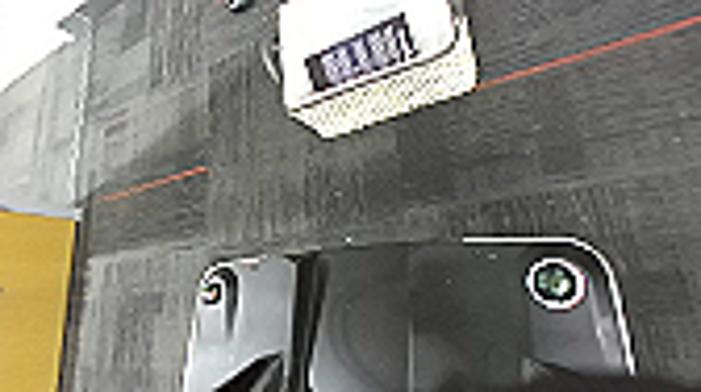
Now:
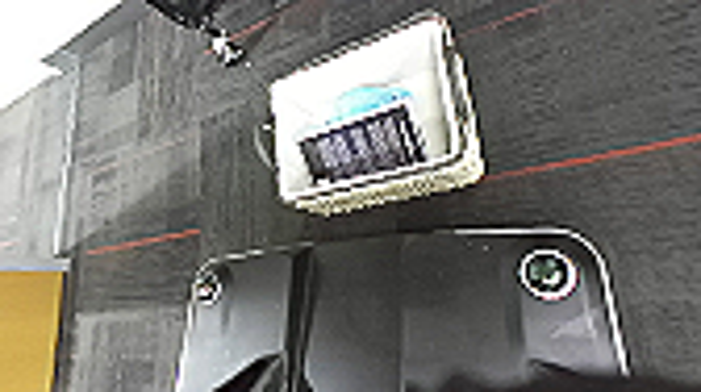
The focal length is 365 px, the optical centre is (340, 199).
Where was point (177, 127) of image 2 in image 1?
[186, 74]
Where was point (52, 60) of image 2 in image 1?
[67, 24]
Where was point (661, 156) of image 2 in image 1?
[642, 47]
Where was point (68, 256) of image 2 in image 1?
[81, 206]
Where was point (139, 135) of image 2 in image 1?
[151, 85]
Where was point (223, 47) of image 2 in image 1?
out of view
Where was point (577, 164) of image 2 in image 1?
[566, 64]
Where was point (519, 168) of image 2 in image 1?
[510, 74]
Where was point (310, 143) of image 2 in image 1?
[315, 60]
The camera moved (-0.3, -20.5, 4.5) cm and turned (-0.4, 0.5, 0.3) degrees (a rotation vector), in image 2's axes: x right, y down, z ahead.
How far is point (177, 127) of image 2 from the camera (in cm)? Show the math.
Same point in image 1: (186, 74)
Lens distortion: small
Without the rotation = (186, 74) rotated by (0.4, -0.5, -0.3) degrees = (181, 71)
Disparity in y = 71 - 127 = -56 px
Pixels from centre = 71 - 199 = -128 px
Depth = (focal length * move down - pixels from centre * move ahead) / disparity = (365 * (-20.5) - (-128) * 4.5) / (-56) = (-7482.5 - (-576)) / (-56) = -6906.5 / (-56) = 123.3 cm
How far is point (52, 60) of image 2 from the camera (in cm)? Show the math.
Same point in image 1: (67, 24)
Lens distortion: small
Without the rotation = (67, 24) rotated by (0.4, -0.5, -0.3) degrees = (60, 21)
Disparity in y = 21 - 60 = -39 px
Pixels from centre = 21 - 199 = -178 px
Depth = (focal length * move down - pixels from centre * move ahead) / disparity = (365 * (-20.5) - (-178) * 4.5) / (-39) = (-7482.5 - (-801)) / (-39) = -6681.5 / (-39) = 171.3 cm
